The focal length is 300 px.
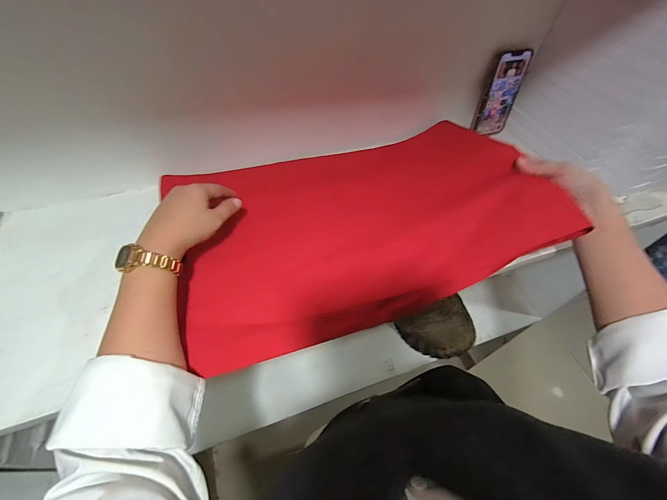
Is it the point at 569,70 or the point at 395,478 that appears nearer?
the point at 395,478

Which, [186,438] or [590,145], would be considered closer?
[186,438]

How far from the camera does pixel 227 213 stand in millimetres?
376

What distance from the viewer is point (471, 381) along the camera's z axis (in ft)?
1.62

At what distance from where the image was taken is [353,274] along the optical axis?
0.38 metres

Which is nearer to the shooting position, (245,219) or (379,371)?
(245,219)

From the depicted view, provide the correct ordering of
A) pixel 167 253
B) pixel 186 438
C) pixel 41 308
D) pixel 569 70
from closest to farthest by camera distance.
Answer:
pixel 186 438 < pixel 167 253 < pixel 41 308 < pixel 569 70

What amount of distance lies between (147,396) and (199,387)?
55mm

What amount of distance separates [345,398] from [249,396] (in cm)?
52.5

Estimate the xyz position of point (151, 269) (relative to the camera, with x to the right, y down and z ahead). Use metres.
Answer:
(-0.184, 0.019, 0.302)

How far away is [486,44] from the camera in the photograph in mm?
600

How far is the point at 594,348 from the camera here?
0.35m

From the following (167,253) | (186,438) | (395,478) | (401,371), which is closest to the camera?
(395,478)

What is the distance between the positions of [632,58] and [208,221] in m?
0.62

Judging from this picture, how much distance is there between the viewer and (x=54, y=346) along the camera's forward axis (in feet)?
1.07

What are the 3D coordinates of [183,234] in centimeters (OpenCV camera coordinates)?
(-16.4, -1.6, 32.6)

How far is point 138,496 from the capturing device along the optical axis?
222 millimetres

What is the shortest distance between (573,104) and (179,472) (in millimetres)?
736

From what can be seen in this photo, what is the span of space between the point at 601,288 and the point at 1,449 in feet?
2.42

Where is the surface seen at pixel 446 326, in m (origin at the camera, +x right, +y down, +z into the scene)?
(0.303, 0.207, 0.805)

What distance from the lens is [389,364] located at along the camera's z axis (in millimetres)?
823

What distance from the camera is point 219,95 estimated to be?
2.245 feet

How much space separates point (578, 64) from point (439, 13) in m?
0.31
